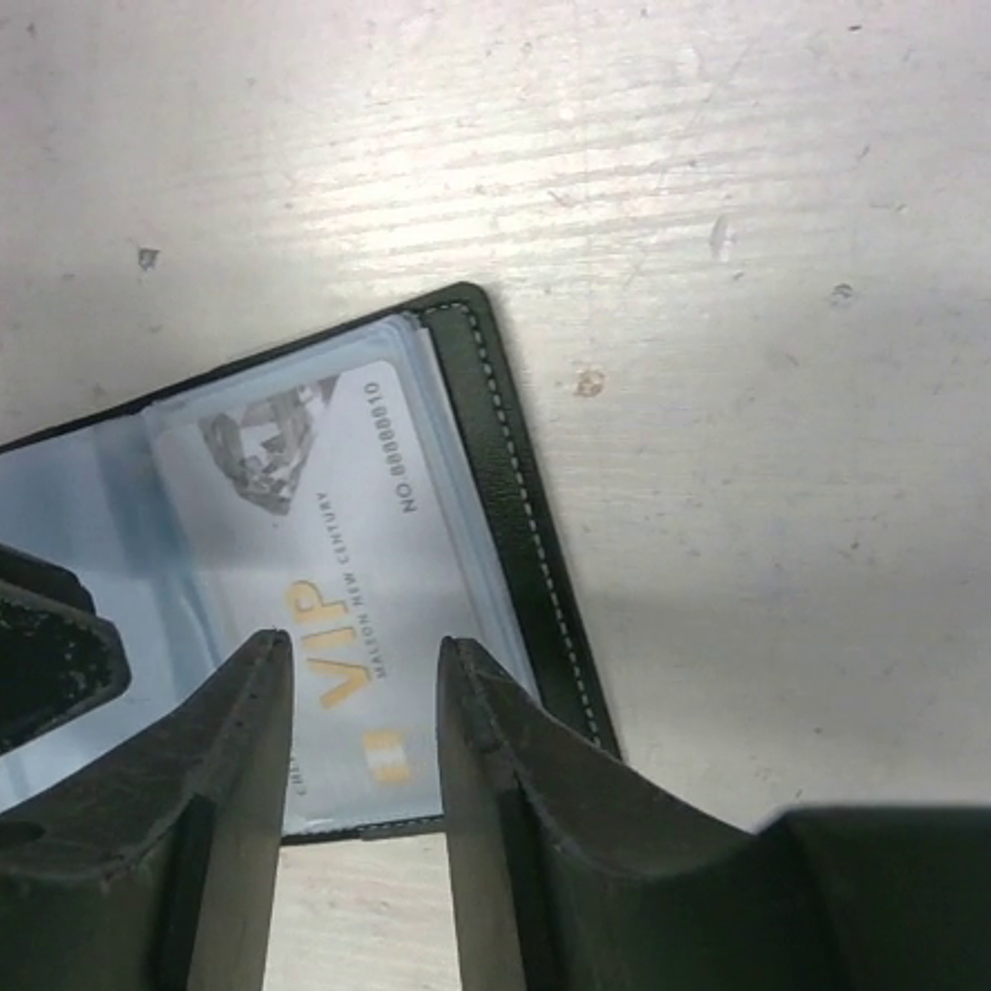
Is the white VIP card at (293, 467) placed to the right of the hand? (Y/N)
N

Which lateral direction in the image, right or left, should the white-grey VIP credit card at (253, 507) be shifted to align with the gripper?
right

